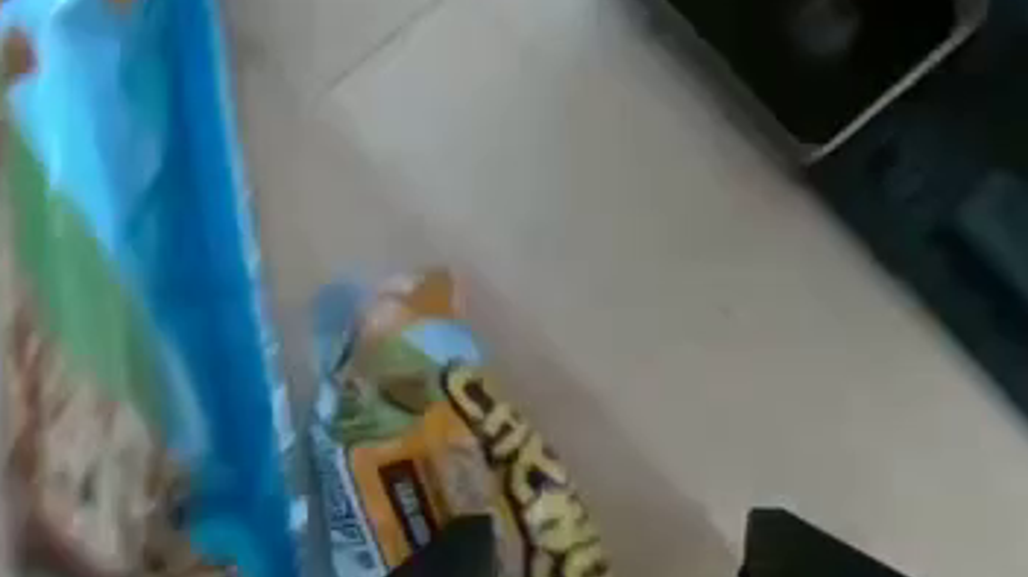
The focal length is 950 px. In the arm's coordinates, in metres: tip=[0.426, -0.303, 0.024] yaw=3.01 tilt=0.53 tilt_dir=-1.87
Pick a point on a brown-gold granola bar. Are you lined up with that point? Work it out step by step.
Brown-gold granola bar: at (519, 569)
Spot straight below the gripper: (600, 541)
Gap right in the image ≈ -0.011 m
Gap up in the image ≈ -0.003 m
Image right, in the arm's axes = (cos(yaw), sin(yaw)) = (cos(3.01), sin(3.01)) = (-0.991, 0.131)
Image up, in the arm's axes = (-sin(yaw), cos(yaw)) = (-0.131, -0.991)
Move = gap right * image right + gap up * image up = -0.011 * (-0.991, 0.131) + (-0.003) * (-0.131, -0.991) = (0.011, 0.002) m
New position = tip + move = (0.426, -0.303) + (0.011, 0.002) = (0.437, -0.301) m
Distance to move = sqrt(0.011^2 + 0.002^2) = 0.011 m
Lined up (within 0.02 m)? 0.011 < 0.02, so yes
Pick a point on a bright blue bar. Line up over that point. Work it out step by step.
Bright blue bar: at (124, 279)
Spot straight below the gripper: (600, 541)
Gap right in the image ≈ -0.055 m
Gap up in the image ≈ 0.030 m
Image right, in the arm's axes = (cos(yaw), sin(yaw)) = (cos(3.01), sin(3.01)) = (-0.991, 0.131)
Image up, in the arm's axes = (-sin(yaw), cos(yaw)) = (-0.131, -0.991)
Move = gap right * image right + gap up * image up = -0.055 * (-0.991, 0.131) + 0.030 * (-0.131, -0.991) = (0.051, -0.037) m
New position = tip + move = (0.426, -0.303) + (0.051, -0.037) = (0.477, -0.340) m
Distance to move = sqrt(0.051^2 + (-0.037)^2) = 0.063 m
Lined up already (within 0.02 m)? 0.063 >= 0.02, so no
